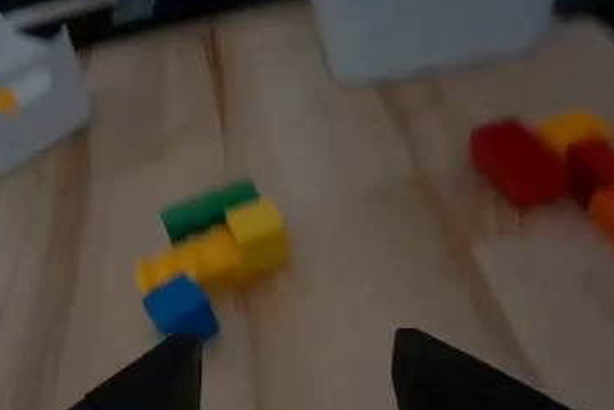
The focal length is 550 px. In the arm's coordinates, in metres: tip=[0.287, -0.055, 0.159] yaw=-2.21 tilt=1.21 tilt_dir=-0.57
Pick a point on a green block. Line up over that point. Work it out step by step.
Green block: pixel (191, 216)
Going straight down, the gripper lands: below the image
Offset right in the image ≈ -0.071 m
Offset up in the image ≈ 0.211 m
Image right, in the arm's axes = (cos(yaw), sin(yaw)) = (cos(-2.21), sin(-2.21)) = (-0.597, -0.803)
Image up, in the arm's axes = (-sin(yaw), cos(yaw)) = (0.803, -0.597)
Move = offset right × image right + offset up × image up = -0.071 × (-0.597, -0.803) + 0.211 × (0.803, -0.597) = (0.212, -0.069) m
Goal = tip + move = (0.287, -0.055) + (0.212, -0.069) = (0.499, -0.124) m
Length of the move = √(0.212² + (-0.069)²) = 0.223 m
Lined up already (within 0.02 m)? 0.223 ≥ 0.02, so no
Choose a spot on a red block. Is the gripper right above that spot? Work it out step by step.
Red block: pixel (514, 158)
Going straight down, the gripper lands: below the image
Offset right in the image ≈ 0.131 m
Offset up in the image ≈ 0.228 m
Image right, in the arm's axes = (cos(yaw), sin(yaw)) = (cos(-2.21), sin(-2.21)) = (-0.597, -0.803)
Image up, in the arm's axes = (-sin(yaw), cos(yaw)) = (0.803, -0.597)
Move = offset right × image right + offset up × image up = 0.131 × (-0.597, -0.803) + 0.228 × (0.803, -0.597) = (0.105, -0.241) m
Goal = tip + move = (0.287, -0.055) + (0.105, -0.241) = (0.392, -0.296) m
Length of the move = √(0.105² + (-0.241)²) = 0.263 m
Lined up (within 0.02 m)? 0.263 ≥ 0.02, so no
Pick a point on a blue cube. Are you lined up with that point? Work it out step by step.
Blue cube: pixel (176, 303)
Going straight down, the gripper lands: below the image
Offset right in the image ≈ -0.075 m
Offset up in the image ≈ 0.143 m
Image right, in the arm's axes = (cos(yaw), sin(yaw)) = (cos(-2.21), sin(-2.21)) = (-0.597, -0.803)
Image up, in the arm's axes = (-sin(yaw), cos(yaw)) = (0.803, -0.597)
Move = offset right × image right + offset up × image up = -0.075 × (-0.597, -0.803) + 0.143 × (0.803, -0.597) = (0.160, -0.025) m
Goal = tip + move = (0.287, -0.055) + (0.160, -0.025) = (0.447, -0.080) m
Length of the move = √(0.160² + (-0.025)²) = 0.162 m
Lined up (within 0.02 m)? 0.162 ≥ 0.02, so no
